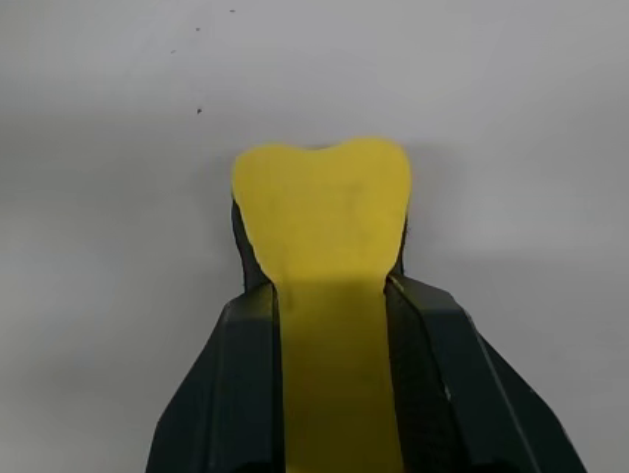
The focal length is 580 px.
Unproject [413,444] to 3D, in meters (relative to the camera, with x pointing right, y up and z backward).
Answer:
(0.013, -0.028, -0.079)

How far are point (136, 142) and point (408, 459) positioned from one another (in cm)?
9.0

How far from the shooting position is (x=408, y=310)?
85 millimetres

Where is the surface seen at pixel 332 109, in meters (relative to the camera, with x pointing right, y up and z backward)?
(0.004, 0.029, -0.133)

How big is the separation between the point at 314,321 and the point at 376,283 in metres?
0.013

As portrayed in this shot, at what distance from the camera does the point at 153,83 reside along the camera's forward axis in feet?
0.448

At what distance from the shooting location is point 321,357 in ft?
0.308

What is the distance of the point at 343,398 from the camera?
0.091 metres

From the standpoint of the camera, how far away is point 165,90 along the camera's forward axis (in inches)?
5.34

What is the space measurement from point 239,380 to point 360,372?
0.029 m

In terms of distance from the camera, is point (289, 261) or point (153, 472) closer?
point (153, 472)

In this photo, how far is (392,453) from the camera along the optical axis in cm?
8.8

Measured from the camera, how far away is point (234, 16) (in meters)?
0.144

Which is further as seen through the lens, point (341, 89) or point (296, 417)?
point (341, 89)

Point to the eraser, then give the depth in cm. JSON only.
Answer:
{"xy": [323, 229], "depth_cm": 10.4}

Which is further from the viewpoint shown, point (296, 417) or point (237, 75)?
point (237, 75)

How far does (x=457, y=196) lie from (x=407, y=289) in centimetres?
4.3

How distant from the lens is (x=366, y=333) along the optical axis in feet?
0.315
